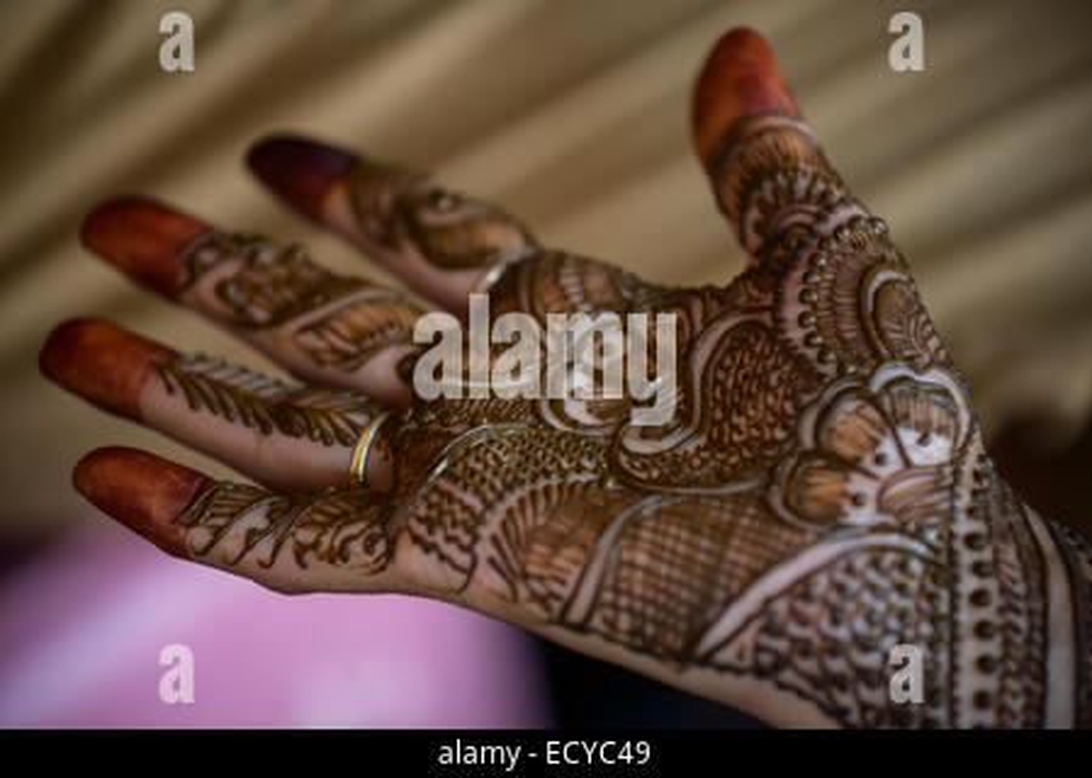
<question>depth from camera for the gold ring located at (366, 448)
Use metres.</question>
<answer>0.304 metres or so.</answer>
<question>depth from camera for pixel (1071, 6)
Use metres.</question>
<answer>0.360 metres or so.</answer>
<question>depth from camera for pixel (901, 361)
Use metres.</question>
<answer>0.269 metres or so.</answer>
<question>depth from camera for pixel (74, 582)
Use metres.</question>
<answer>0.332 metres or so.</answer>
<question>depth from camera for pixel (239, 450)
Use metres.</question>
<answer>0.309 metres or so.</answer>
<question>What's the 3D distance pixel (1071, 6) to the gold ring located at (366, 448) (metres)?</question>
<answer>It's about 0.224 metres.</answer>
